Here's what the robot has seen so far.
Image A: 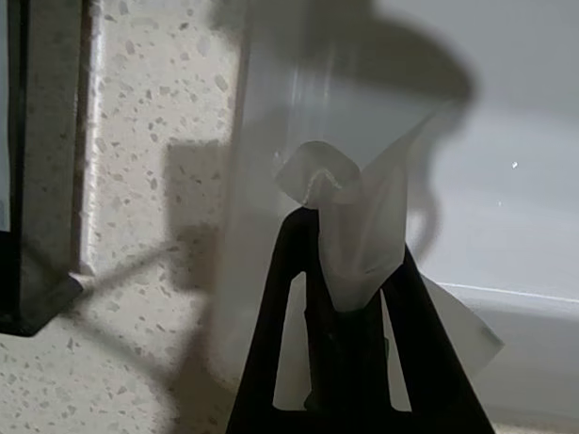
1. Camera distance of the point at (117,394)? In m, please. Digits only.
0.254
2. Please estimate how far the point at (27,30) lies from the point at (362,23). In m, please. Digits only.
0.198
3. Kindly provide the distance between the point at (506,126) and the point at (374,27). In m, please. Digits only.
0.097
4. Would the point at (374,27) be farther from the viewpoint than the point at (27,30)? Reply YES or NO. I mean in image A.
YES
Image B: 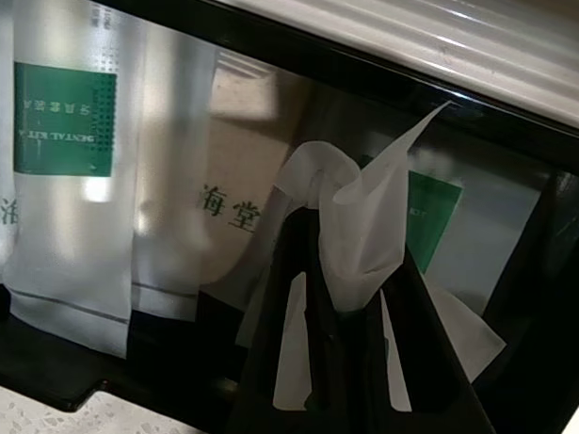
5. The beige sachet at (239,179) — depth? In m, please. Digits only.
0.185
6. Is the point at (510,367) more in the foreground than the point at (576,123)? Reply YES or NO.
NO
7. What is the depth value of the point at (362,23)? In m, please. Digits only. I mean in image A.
0.339
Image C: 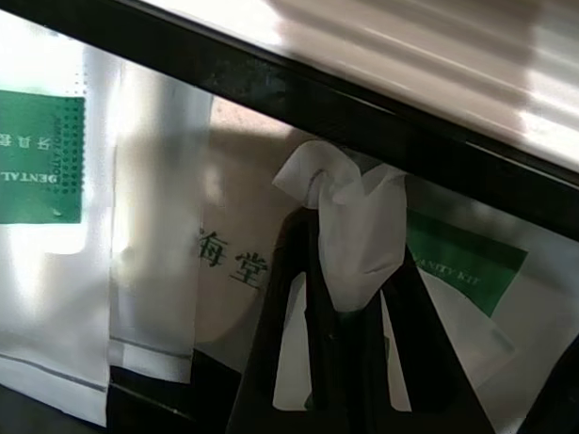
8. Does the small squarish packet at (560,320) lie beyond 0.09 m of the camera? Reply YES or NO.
YES
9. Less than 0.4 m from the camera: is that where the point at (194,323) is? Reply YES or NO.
YES
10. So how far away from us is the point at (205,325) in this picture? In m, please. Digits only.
0.156
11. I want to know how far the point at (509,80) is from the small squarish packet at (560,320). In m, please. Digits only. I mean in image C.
0.079
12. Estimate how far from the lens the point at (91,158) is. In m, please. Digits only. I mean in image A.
0.236
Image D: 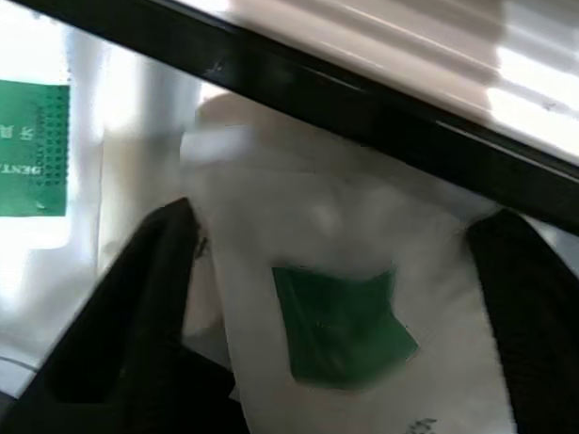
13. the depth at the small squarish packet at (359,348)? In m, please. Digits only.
0.131
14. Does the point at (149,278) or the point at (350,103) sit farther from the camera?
point at (149,278)
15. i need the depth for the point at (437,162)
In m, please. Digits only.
0.083
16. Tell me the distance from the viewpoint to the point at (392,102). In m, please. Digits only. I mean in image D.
0.081
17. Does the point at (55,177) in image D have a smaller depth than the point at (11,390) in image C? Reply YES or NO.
YES
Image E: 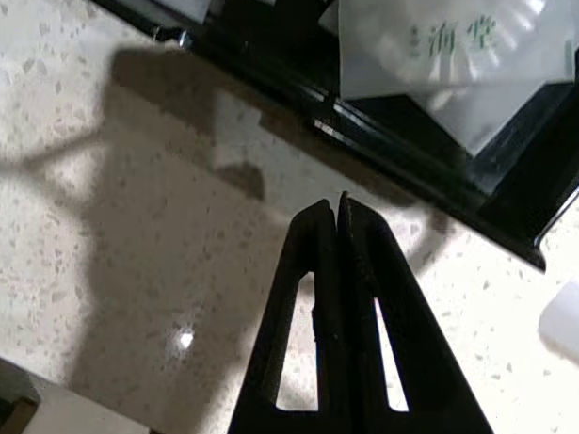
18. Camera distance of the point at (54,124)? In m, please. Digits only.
0.233
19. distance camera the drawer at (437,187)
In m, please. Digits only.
0.209
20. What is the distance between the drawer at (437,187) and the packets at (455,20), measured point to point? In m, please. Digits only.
0.056
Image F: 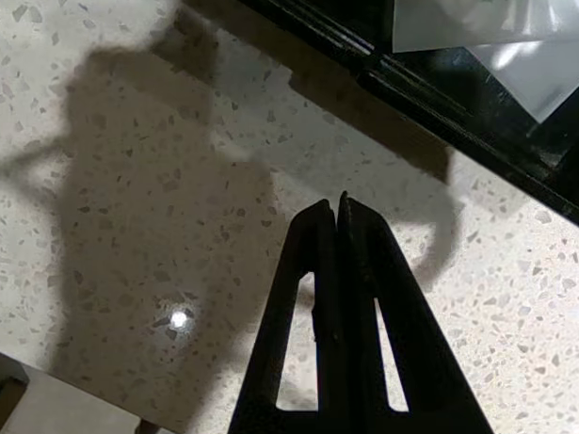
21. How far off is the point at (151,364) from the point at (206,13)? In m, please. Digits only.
0.135
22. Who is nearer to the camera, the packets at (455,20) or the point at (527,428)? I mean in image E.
packets at (455,20)
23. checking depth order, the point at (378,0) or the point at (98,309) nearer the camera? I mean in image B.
point at (378,0)
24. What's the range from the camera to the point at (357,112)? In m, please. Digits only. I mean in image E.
0.208
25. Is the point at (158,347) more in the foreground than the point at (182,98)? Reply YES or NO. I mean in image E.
NO
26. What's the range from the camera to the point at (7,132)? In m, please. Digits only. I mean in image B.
0.174
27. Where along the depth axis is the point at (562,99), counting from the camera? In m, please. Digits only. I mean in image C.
0.081
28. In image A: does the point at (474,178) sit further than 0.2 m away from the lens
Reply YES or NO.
YES
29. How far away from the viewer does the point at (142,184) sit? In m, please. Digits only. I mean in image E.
0.241
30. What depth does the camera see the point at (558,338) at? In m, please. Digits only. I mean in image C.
0.141
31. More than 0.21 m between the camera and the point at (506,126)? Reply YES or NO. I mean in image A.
YES
